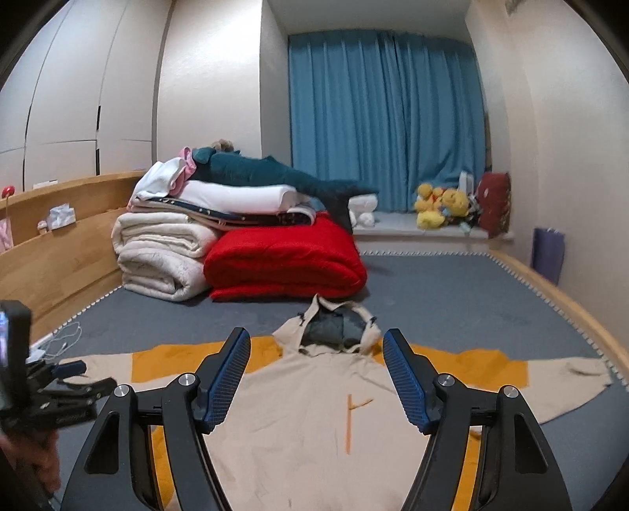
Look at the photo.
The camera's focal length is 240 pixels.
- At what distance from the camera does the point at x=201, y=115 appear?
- 1161mm.
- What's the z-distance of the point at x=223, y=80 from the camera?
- Around 1067mm.
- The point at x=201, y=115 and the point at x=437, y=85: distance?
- The distance is about 1852mm.
